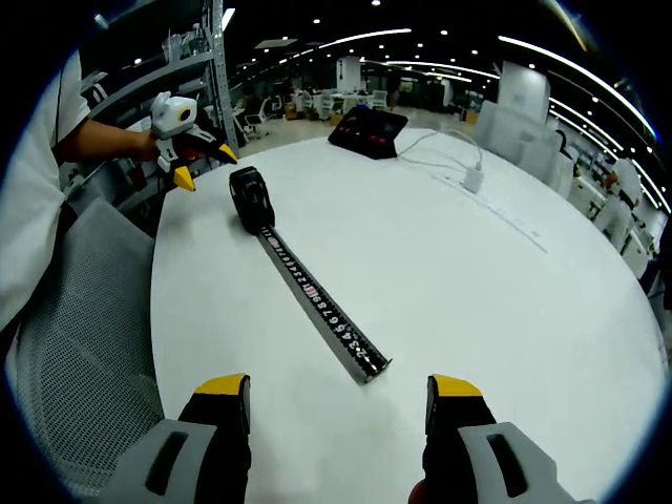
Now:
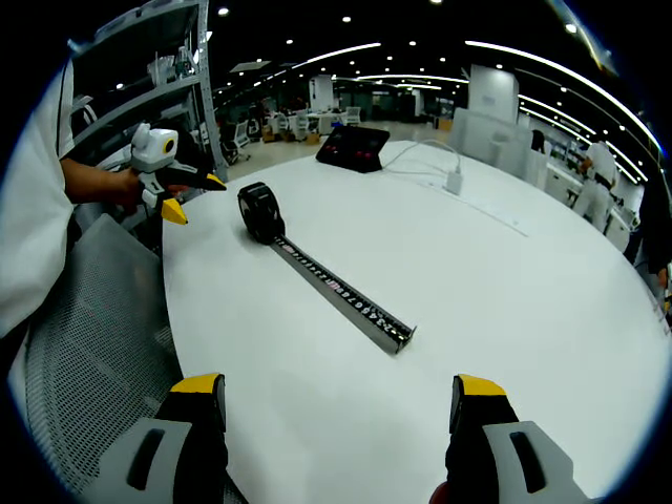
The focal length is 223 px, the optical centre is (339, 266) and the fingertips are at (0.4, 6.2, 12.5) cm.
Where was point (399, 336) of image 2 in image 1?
[372, 365]
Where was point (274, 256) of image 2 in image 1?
[258, 249]
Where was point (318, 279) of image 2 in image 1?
[296, 283]
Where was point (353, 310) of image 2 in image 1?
[326, 326]
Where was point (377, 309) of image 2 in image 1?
[353, 328]
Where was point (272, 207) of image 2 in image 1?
[260, 195]
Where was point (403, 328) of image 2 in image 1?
[378, 356]
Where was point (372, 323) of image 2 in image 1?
[343, 346]
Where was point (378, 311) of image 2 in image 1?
[354, 331]
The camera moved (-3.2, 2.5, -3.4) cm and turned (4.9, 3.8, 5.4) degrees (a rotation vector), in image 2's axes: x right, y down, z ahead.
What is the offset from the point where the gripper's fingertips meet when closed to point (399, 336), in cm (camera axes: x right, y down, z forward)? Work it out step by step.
Same point in image 1: (372, 365)
Lens distortion: small
Without the rotation = (372, 365) rotated by (-4.9, -3.8, -5.4) degrees = (368, 385)
Disparity in y = 385 - 336 = 49 px
Pixels from centre = 385 - 266 = 119 px
Depth = (focal length * move down - pixels from centre * move ahead) / disparity = (223 * 2.5 - 119 * (-3.4)) / 49 = (557.5 - (-404.6)) / 49 = 962.1 / 49 = 19.6 cm
Right of the camera ~ 5.7 cm
Down from the camera ~ 6.6 cm
Offset = (right, down, depth) - fingertips = (5.7, 6.6, 19.6) - (0.4, 6.2, 12.5) = (5.3, 0.4, 7.1) cm
Is that point where the fingertips would close? no
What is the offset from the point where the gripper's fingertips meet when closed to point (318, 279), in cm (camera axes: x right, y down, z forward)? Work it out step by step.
Same point in image 1: (296, 283)
Lens distortion: small
Without the rotation = (296, 283) rotated by (-4.9, -3.8, -5.4) degrees = (283, 308)
Disparity in x = 283 - 318 = -35 px
Pixels from centre = 283 - 339 = -56 px
Depth = (focal length * move right - pixels from centre * move ahead) / disparity = (223 * (-3.2) - (-56) * (-3.4)) / (-35) = (-713.6 - 190.4) / (-35) = -904 / (-35) = 25.8 cm
Right of the camera = (x - centre x) * depth / focal length = (318 - 339) * 25.8 / 223 = -2.4 cm
Down from the camera = (y - centre y) * depth / focal length = (279 - 266) * 25.8 / 223 = 1.5 cm
Offset = (right, down, depth) - fingertips = (-2.4, 1.5, 25.8) - (0.4, 6.2, 12.5) = (-2.8, -4.7, 13.3) cm
Is that point where the fingertips would close? no
